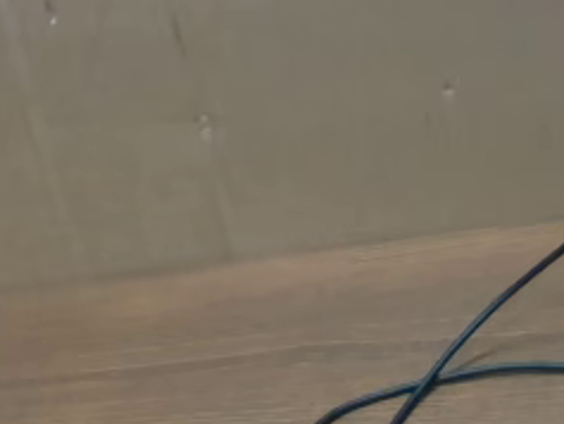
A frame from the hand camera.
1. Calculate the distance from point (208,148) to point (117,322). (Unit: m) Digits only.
0.158
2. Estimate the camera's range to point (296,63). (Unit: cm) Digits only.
60.1
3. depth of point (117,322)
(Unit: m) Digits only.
0.600
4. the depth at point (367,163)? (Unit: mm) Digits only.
619
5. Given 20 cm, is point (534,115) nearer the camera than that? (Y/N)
N
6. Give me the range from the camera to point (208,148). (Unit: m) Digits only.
0.636
